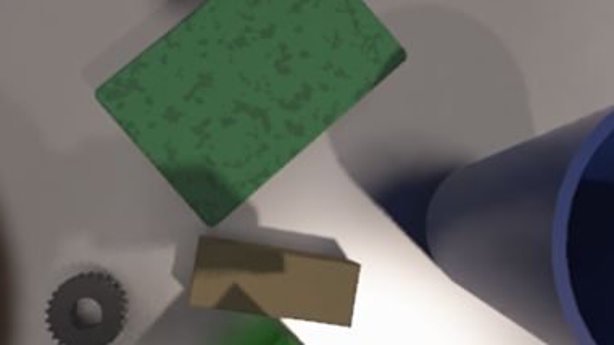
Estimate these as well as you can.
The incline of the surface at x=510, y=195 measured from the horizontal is 83°.
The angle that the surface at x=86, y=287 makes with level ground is 1°.
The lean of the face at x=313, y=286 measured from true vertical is 90°.
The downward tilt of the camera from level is 80°.
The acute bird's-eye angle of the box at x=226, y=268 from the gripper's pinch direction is 9°.
